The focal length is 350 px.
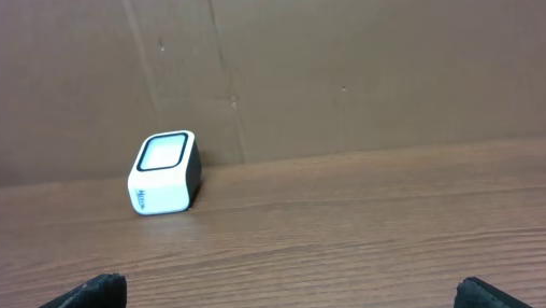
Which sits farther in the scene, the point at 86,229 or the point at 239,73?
the point at 239,73

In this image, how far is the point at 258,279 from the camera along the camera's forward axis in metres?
0.365

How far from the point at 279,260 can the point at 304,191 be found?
0.506 ft

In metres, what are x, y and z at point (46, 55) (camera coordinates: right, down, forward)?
(-0.397, -0.173, 0.635)

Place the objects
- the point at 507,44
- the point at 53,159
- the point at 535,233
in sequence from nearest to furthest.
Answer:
1. the point at 535,233
2. the point at 507,44
3. the point at 53,159

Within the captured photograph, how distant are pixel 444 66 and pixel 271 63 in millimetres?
279

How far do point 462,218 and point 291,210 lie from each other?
21.5 cm

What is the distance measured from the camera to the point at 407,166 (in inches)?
21.28

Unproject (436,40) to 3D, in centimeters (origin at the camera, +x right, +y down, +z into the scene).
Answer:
(25.5, -17.6, 53.4)

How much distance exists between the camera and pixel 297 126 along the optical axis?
24.40 inches

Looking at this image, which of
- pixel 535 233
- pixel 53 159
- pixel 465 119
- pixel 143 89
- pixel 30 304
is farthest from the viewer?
pixel 53 159

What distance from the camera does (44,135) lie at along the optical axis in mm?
702

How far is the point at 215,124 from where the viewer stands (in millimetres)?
641

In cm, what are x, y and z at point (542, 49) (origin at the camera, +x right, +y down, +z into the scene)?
(41.4, -16.1, 51.7)

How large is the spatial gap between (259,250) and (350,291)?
0.409 feet

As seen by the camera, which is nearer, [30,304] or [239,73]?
[30,304]

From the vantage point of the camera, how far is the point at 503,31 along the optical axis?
0.515 m

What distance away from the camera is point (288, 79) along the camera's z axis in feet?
1.933

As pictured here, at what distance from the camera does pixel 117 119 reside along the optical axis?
664 millimetres

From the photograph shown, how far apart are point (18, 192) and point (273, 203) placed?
0.551 metres

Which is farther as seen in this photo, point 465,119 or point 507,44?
point 465,119

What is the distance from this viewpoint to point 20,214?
617 mm

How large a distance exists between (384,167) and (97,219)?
45.9 centimetres
